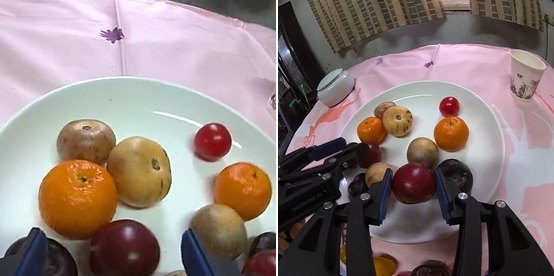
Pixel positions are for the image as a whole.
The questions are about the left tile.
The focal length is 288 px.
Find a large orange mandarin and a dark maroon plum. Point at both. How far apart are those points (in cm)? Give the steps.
Large orange mandarin: pixel (77, 199), depth ≈ 15.1 cm
Dark maroon plum: pixel (124, 254), depth ≈ 13.6 cm
Offset across the image ≈ 3.5 cm
Depth offset = 15.1 - 13.6 = 1.5 cm
Total distance = √(offset across the image² + depth offset²) = √(3.5² + 1.5²) = 3.8 cm
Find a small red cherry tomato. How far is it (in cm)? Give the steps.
Location: (212, 141)
Edges: (212, 122), (212, 161)
Size in the image = 161 - 122 = 39 px
Real size ≈ 3.2 cm
Depth = focal length · real size / size in the image = 288 · 3.2 / 39 = 23.6 cm
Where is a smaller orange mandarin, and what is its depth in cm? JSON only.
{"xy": [243, 191], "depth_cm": 18.5}
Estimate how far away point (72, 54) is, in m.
0.291
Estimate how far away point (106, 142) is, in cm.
18.6
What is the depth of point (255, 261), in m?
0.132
